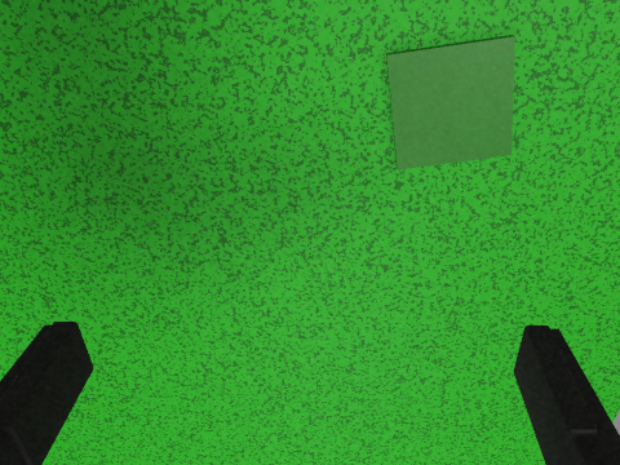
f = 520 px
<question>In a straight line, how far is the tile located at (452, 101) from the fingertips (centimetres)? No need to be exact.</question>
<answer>approximately 22 cm</answer>
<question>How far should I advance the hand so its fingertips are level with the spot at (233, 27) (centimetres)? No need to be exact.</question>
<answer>approximately 21 cm</answer>
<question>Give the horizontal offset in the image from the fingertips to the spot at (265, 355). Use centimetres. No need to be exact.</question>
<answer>left: 5 cm</answer>
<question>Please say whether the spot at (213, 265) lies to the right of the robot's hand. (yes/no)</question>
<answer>no</answer>
